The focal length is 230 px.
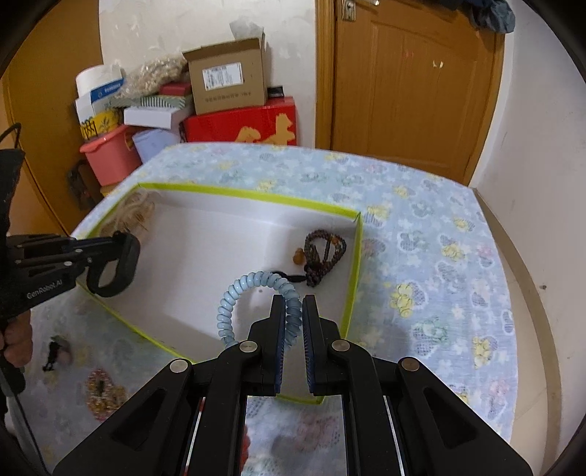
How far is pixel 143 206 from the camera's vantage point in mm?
211

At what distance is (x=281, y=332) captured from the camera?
87 millimetres

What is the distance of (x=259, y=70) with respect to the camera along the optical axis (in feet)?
1.800

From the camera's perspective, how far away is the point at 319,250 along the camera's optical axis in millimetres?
189

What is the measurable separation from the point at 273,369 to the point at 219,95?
78.9 cm

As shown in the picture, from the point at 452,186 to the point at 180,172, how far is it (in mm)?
423

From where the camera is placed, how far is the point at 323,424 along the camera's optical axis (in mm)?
106

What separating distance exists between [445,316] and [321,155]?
27.2cm

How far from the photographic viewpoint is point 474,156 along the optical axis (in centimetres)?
83.7

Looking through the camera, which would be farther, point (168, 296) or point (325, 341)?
point (168, 296)

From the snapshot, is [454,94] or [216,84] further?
[454,94]

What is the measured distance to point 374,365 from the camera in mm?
62

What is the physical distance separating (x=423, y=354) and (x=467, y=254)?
0.426 ft

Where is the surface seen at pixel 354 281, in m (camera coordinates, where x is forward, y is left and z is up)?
(0.141, -0.041, -0.023)

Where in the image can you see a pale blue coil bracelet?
(252, 304)

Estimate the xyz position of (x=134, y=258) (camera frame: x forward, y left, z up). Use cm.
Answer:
(15.3, 13.0, -1.1)

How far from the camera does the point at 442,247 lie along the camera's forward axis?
7.72 inches

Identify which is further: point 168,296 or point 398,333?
point 168,296

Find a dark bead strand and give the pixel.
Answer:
[324,255]
